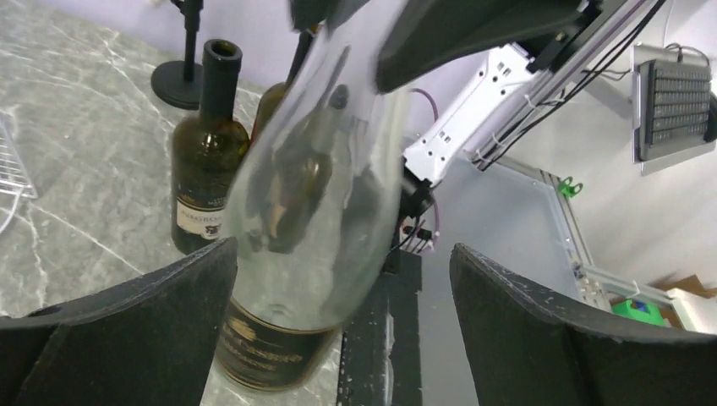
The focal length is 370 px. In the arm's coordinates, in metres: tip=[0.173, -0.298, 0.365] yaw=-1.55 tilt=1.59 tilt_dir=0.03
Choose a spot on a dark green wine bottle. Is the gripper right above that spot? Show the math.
Dark green wine bottle: at (210, 139)
Spot straight below the gripper: below the picture
Gap right in the picture ≈ -0.088 m
Gap up in the picture ≈ 0.180 m
Picture right, in the arm's axes = (cos(yaw), sin(yaw)) = (cos(-1.55), sin(-1.55)) = (0.021, -1.000)
Picture up, in the arm's axes = (-sin(yaw), cos(yaw)) = (1.000, 0.021)
Move = gap right × picture right + gap up × picture up = -0.088 × (0.021, -1.000) + 0.180 × (1.000, 0.021) = (0.178, 0.092) m
New position = tip + move = (0.173, -0.298) + (0.178, 0.092) = (0.351, -0.206) m
Distance to move = √(0.178² + 0.092²) = 0.200 m
Lined up (within 0.02 m)? 0.200 ≥ 0.02, so no
